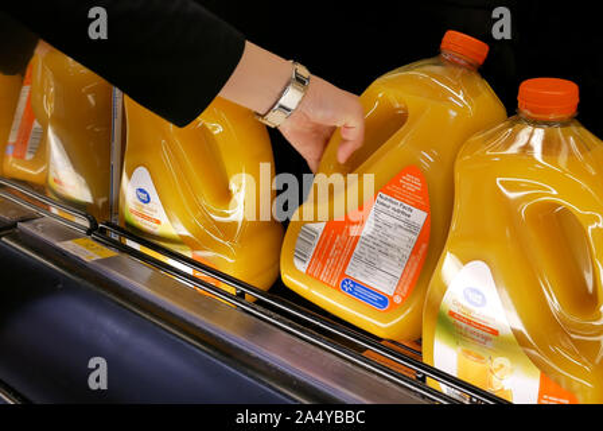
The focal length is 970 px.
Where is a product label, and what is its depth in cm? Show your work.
Position in the image: (487, 344)
Opposite edges: (448, 287), (530, 403)
Apparent size = √((530 − 448)² + (403 − 287)²) = 142 px
True size ≈ 11.2 cm
Distance = focal length × true size / apparent size = 970 × 11.2 / 142 = 76.5 cm
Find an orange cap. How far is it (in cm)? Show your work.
Position in the image: (548, 97)
Opposite edges: (517, 96), (579, 98)
Apparent size = √((579 − 517)² + (98 − 96)²) = 62 px
True size ≈ 4.7 cm
Distance = focal length × true size / apparent size = 970 × 4.7 / 62 = 73.5 cm
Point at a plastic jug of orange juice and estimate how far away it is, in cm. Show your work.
Position in the image: (400, 198)
Opposite edges: (335, 314), (465, 37)
Apparent size = √((465 − 335)² + (314 − 37)²) = 306 px
True size ≈ 26.7 cm
Distance = focal length × true size / apparent size = 970 × 26.7 / 306 = 84.6 cm
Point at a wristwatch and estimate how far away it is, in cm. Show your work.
Position in the image: (288, 97)
Opposite edges: (268, 125), (307, 69)
Apparent size = √((307 − 268)² + (125 − 69)²) = 68 px
True size ≈ 5.8 cm
Distance = focal length × true size / apparent size = 970 × 5.8 / 68 = 82.7 cm
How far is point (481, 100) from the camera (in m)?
0.829
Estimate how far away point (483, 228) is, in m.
0.768
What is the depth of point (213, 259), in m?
0.948
